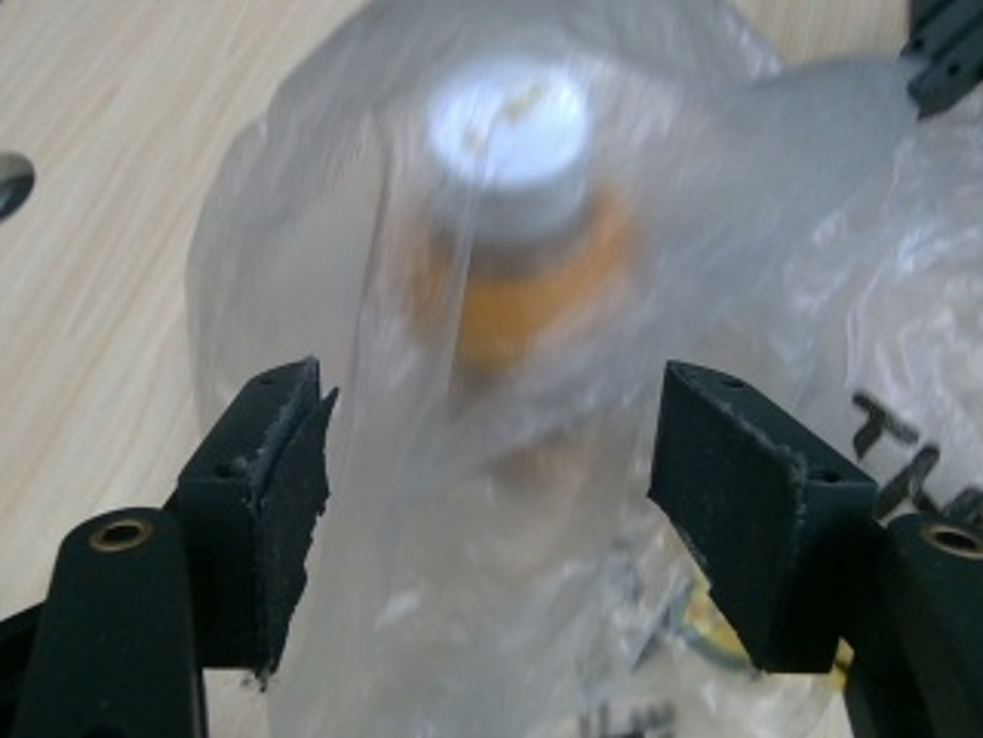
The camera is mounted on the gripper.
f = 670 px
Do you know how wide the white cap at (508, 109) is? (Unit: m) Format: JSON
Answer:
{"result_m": 0.027}
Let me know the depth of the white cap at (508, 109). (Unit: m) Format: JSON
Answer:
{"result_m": 0.118}
